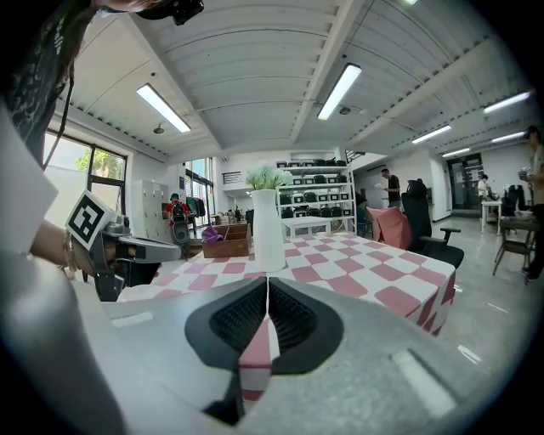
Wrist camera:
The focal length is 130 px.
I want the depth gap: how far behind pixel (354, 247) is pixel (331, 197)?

About 2.48 metres

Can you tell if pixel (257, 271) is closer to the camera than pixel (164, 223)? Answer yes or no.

Yes

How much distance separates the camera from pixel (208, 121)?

About 2.17 metres

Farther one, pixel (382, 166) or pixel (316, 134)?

Pixel (382, 166)

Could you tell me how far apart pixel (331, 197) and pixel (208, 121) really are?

About 3.23 metres

